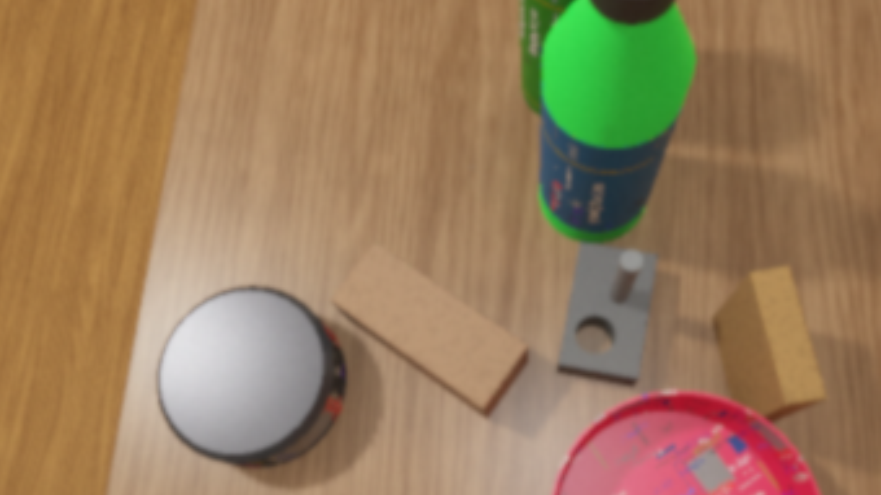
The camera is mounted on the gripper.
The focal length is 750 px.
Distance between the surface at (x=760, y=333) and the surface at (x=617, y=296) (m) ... 0.07
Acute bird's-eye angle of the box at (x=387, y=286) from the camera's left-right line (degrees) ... 37
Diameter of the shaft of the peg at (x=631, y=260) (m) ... 0.01
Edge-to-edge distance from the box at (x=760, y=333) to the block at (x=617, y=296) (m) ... 0.03
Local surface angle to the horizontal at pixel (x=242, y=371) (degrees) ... 0
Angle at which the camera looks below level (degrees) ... 68
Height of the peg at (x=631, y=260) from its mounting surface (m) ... 0.05
